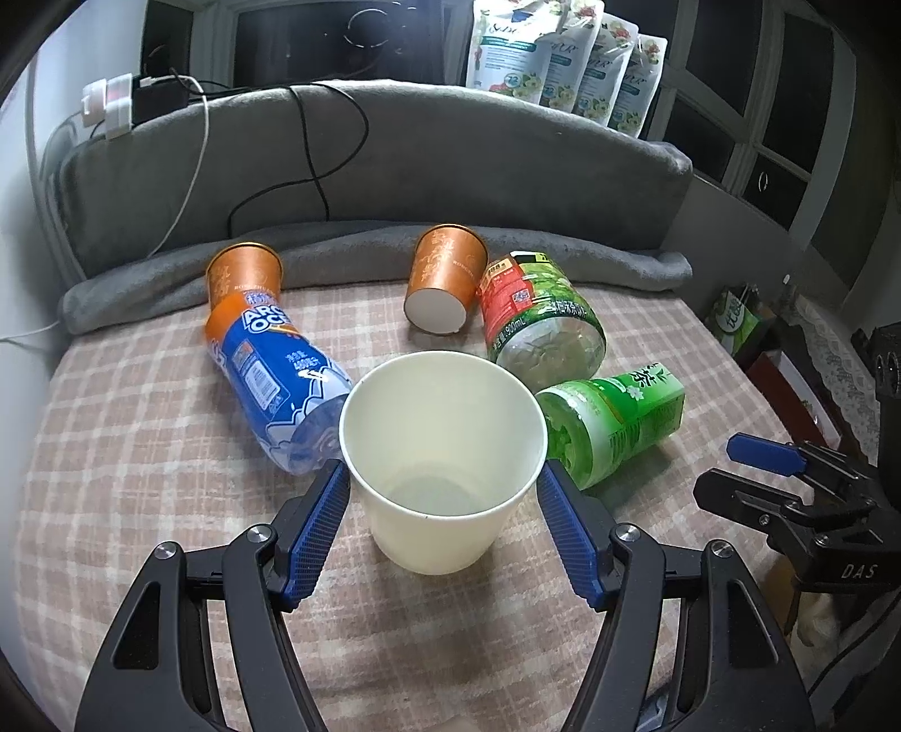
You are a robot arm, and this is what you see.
Tell me if the orange cup located at 449,255 is wider than 3 centimeters. Write 1 for yes and 0 for no.
Answer:
1
Can you tell how far the white paper cup located at 442,436 is from the camera?
Answer:
16.9 centimeters
